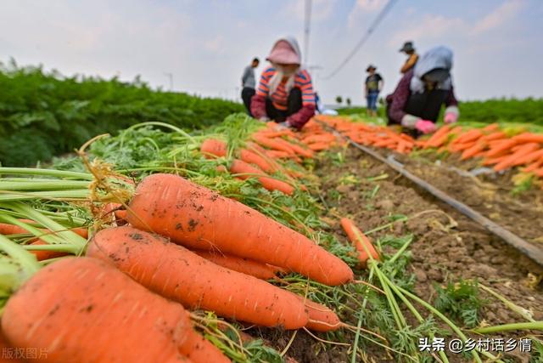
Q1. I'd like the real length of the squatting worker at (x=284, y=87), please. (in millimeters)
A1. ~841 mm.

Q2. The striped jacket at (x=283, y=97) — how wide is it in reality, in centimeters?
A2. ~56.8 cm.

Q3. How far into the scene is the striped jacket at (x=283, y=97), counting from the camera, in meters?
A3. ~3.583 m.

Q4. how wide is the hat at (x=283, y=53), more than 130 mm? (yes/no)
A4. Yes.

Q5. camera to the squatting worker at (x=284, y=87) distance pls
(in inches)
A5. ~138.4 in.

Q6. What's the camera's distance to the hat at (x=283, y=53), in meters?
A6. ~3.128 m.

